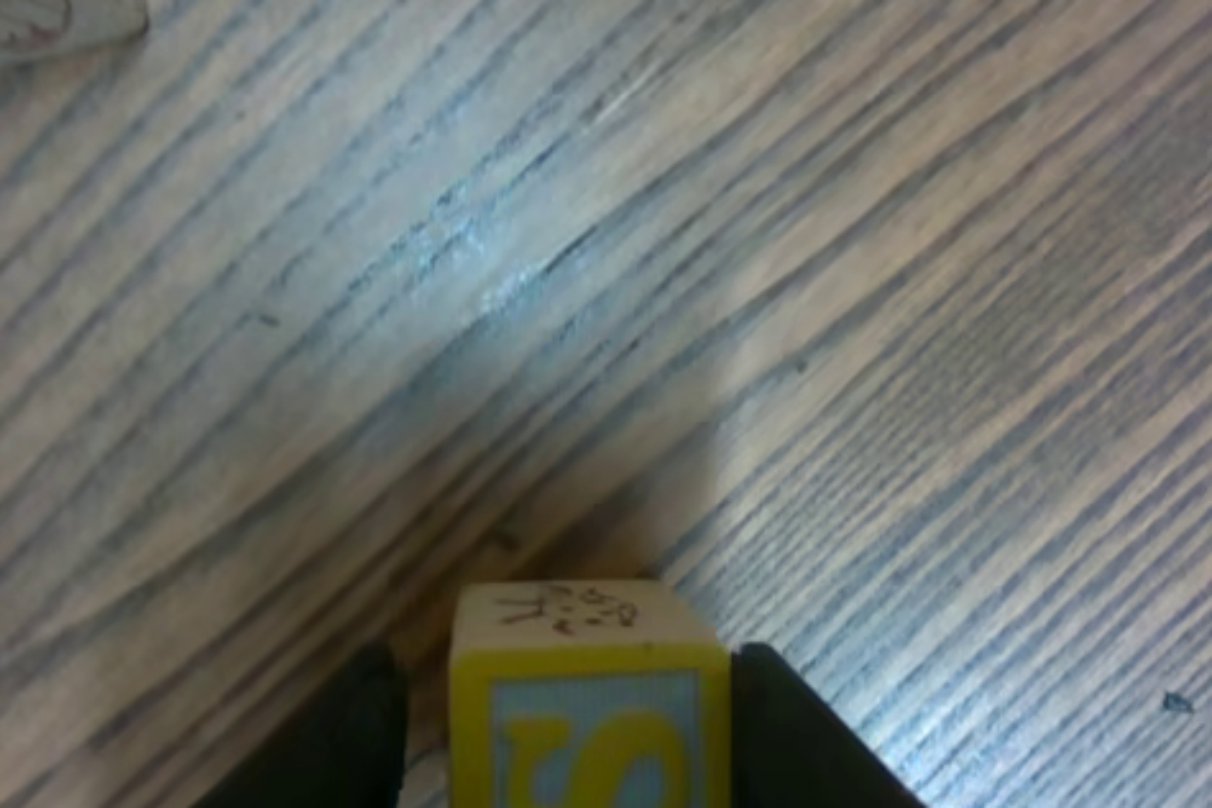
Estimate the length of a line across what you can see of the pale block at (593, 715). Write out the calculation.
Real span: about 2.8 cm
Opposite edges: (451, 715), (730, 715)
Span in pixels = 730 - 451 = 279 px
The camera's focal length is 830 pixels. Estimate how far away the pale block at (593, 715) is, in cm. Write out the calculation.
Depth = focal length * real span / span in pixels = 830 * 2.8 / 279 = 8.3 cm
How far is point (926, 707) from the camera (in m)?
0.12
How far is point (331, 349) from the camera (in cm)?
11.5
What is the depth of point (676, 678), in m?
0.08
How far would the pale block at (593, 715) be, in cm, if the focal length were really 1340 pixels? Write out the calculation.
Depth = focal length * real span / span in pixels = 1340 * 2.8 / 279 = 13.4 cm
